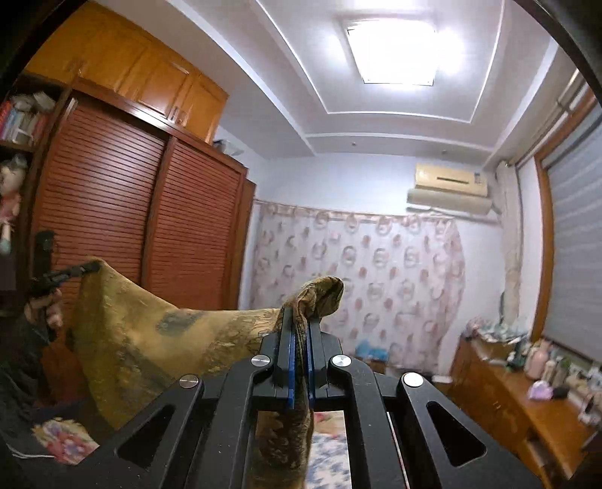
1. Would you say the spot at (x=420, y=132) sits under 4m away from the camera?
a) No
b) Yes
b)
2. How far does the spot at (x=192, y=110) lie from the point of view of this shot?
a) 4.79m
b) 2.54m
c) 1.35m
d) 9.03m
c)
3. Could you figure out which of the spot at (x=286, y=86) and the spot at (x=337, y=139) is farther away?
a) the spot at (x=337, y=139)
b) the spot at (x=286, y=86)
a)
